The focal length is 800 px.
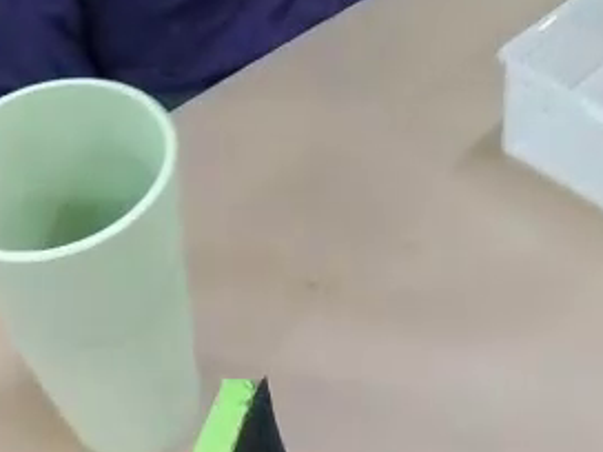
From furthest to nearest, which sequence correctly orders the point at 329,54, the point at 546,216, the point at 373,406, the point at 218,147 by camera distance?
the point at 329,54, the point at 218,147, the point at 546,216, the point at 373,406

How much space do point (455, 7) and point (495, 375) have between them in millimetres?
326

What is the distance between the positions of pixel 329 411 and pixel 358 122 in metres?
0.21

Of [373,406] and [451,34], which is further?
[451,34]

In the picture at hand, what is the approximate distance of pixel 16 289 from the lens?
25.1 centimetres

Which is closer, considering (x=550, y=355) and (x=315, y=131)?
(x=550, y=355)

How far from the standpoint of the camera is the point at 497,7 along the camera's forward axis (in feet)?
1.96

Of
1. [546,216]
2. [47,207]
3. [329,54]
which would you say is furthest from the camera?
[329,54]

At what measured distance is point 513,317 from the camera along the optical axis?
0.41 metres

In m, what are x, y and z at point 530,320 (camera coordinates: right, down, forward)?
(0.119, 0.051, 0.407)

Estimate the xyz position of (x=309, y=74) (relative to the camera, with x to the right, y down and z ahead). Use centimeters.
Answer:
(0.4, -10.5, 54.9)

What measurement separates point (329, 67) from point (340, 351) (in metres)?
0.23

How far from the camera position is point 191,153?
19.77 inches

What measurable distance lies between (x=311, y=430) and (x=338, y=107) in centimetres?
23.3

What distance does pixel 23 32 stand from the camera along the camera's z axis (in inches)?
18.88

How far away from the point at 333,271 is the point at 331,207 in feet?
0.15

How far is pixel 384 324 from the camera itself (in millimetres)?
411

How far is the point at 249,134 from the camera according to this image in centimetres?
51.2

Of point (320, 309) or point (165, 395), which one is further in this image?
point (320, 309)

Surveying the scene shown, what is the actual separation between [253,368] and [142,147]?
5.66 inches

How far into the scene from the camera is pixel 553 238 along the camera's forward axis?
441 millimetres

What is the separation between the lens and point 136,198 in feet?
1.07

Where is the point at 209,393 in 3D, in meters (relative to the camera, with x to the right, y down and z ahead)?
(-0.047, 0.082, 0.389)
